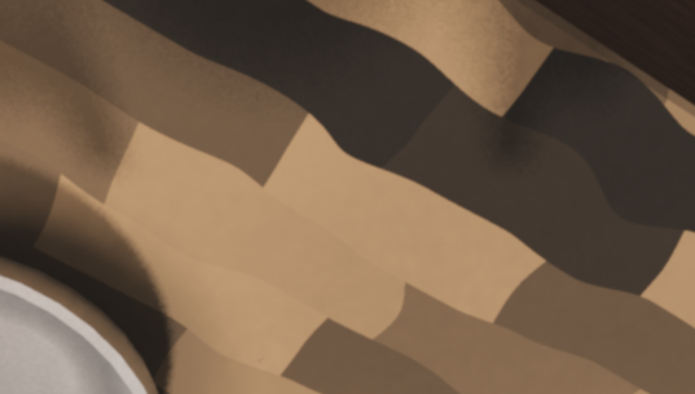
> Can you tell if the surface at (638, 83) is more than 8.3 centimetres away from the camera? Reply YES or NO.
YES
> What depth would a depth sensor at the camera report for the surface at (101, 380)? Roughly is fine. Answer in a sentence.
I'd say 17 centimetres.
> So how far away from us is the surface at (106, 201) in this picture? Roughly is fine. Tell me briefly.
Around 16 centimetres.
